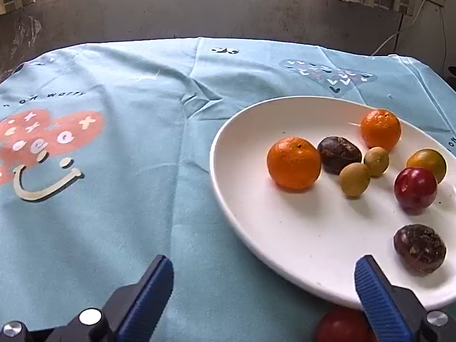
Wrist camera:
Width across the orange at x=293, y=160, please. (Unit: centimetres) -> 4.3 cm
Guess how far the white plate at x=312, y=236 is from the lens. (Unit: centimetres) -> 20.9 cm
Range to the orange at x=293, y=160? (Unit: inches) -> 8.9 in
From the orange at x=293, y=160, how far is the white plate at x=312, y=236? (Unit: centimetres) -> 5.9 cm
